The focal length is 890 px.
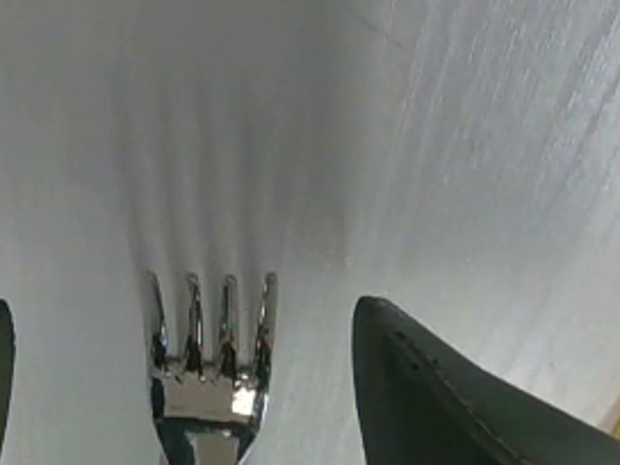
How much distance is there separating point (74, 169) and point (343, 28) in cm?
5.2

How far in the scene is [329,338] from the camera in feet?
0.562

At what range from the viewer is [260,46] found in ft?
0.446

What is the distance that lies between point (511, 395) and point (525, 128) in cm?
5.1

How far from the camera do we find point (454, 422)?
9.8 cm

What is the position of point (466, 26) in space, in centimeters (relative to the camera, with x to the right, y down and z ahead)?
(2.2, -3.0, 13.3)

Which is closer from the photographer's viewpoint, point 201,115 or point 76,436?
point 201,115

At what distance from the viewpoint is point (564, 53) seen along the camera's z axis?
0.135 meters

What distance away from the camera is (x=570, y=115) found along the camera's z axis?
0.141 m

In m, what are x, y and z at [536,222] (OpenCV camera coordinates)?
(0.037, -0.002, 0.153)

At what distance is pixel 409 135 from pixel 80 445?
0.342 feet

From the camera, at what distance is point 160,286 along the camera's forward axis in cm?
16.5

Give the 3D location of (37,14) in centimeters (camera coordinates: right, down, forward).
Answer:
(-4.2, -3.4, 13.3)

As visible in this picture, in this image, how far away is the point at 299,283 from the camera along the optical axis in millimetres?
163

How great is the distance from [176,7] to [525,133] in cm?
5.7

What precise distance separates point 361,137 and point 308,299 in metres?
0.035

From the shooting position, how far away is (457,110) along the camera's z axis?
14.2 cm

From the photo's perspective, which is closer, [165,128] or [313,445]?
[165,128]

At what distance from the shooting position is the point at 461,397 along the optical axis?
0.104 metres

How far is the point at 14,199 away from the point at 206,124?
0.129ft

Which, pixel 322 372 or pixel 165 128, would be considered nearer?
pixel 165 128
